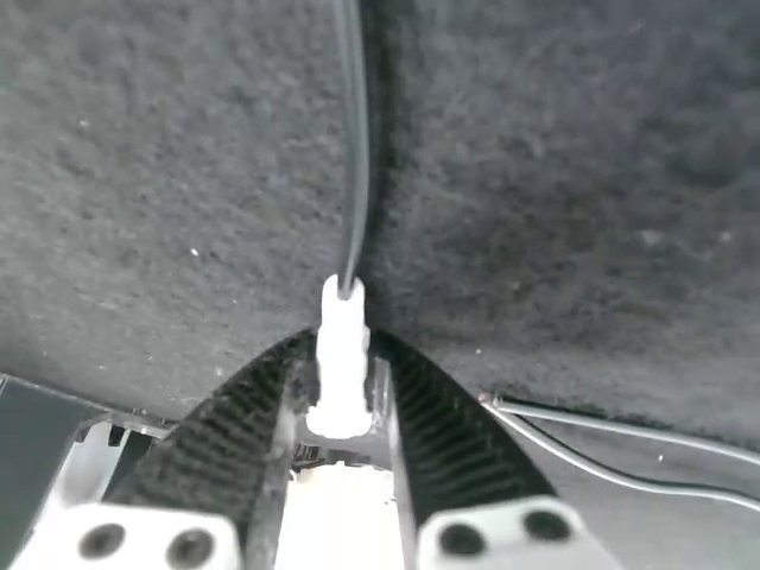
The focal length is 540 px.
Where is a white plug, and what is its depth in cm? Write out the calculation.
Location: (339, 416)
Edge pixels: (316, 357), (367, 357)
Span in pixels = 367 - 316 = 51 px
Real span ~ 1.1 cm
Depth = focal length * real span / span in pixels = 540 * 1.1 / 51 = 11.6 cm
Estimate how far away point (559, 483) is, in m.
0.194
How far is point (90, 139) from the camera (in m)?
0.083
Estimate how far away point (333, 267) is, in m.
0.103
